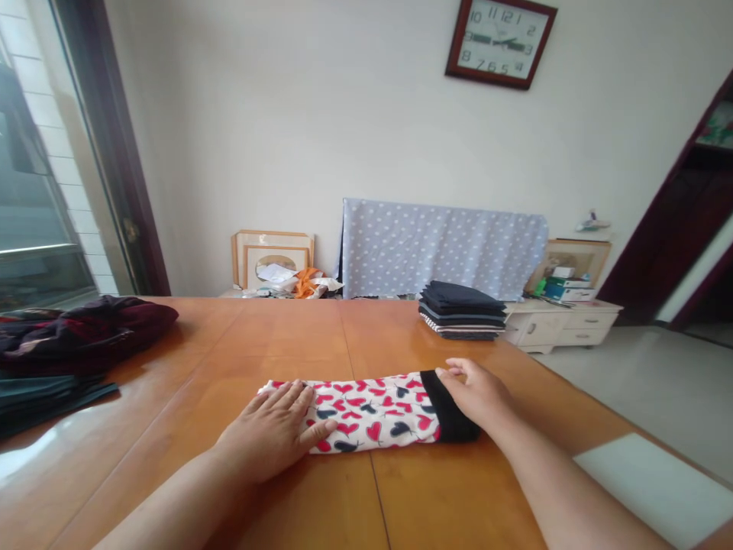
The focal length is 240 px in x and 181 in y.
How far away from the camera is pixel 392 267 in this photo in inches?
58.37

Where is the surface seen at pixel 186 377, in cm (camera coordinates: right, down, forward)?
(-33.2, 25.0, 42.6)

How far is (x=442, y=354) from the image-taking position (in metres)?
0.581

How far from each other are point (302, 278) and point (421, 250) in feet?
2.422

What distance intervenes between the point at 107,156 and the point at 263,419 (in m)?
1.462

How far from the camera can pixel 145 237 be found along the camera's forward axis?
1.202 m

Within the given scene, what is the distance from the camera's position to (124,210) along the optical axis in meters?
1.088

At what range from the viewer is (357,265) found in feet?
4.683

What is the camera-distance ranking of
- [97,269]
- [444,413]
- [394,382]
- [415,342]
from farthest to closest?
1. [97,269]
2. [415,342]
3. [394,382]
4. [444,413]

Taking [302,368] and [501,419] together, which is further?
[302,368]

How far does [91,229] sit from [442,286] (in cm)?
170.7

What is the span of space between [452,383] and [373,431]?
0.150 m

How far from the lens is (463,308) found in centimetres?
63.0

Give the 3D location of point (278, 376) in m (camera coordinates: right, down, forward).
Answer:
(-0.169, 0.255, 0.449)

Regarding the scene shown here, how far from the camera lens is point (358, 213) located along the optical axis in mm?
1293

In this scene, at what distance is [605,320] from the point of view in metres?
1.925

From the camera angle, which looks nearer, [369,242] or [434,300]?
[434,300]

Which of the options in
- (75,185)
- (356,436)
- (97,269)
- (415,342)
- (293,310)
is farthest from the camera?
(97,269)

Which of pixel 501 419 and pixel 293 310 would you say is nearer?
pixel 501 419

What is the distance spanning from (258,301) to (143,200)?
3.126ft

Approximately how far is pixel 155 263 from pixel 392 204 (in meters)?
1.354

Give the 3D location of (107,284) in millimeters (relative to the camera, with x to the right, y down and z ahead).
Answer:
(-1435, 67, 1297)

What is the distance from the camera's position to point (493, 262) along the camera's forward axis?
1.651 m
